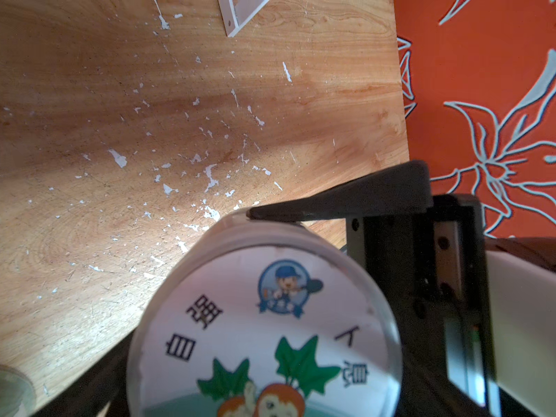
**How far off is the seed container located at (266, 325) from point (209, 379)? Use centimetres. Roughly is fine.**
2 centimetres

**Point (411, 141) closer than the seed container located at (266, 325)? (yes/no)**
no

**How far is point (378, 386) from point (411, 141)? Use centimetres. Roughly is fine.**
69 centimetres

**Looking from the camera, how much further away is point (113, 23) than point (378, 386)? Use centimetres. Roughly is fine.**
13 centimetres

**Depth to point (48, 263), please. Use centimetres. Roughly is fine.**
18 centimetres

